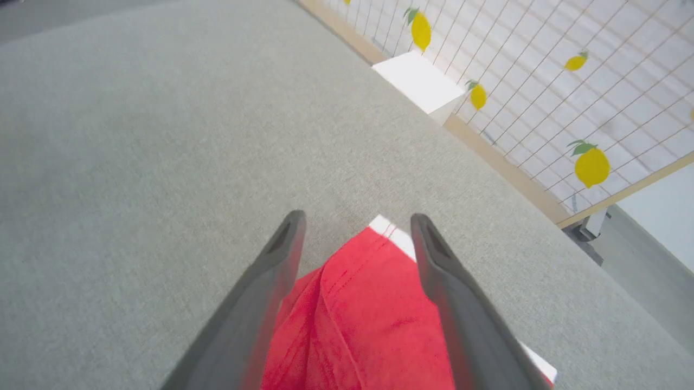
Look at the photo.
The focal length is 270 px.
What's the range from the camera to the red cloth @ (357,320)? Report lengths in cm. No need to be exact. 15 centimetres
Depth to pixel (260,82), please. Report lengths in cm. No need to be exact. 30 centimetres
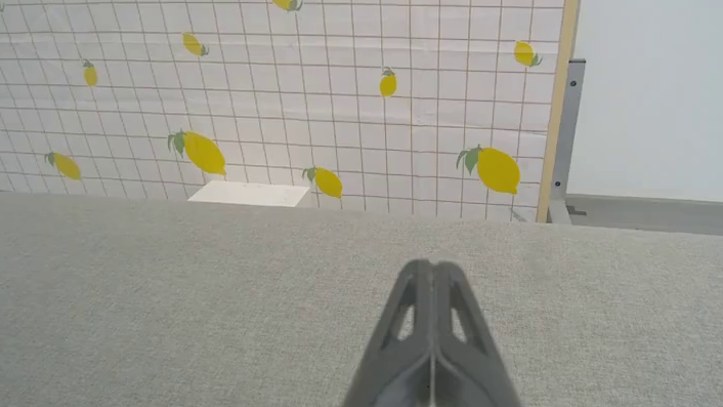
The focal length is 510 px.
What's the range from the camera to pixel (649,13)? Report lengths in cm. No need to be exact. 87 centimetres
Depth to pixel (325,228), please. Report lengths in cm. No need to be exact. 44 centimetres
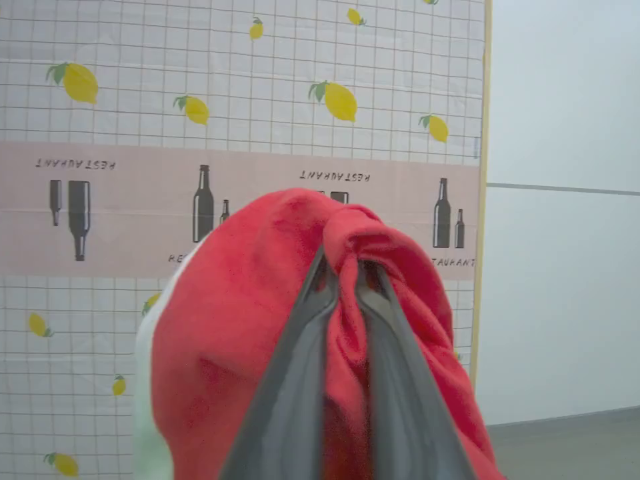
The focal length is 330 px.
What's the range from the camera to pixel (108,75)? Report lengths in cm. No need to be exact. 73 centimetres
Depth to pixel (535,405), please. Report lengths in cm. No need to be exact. 103 centimetres
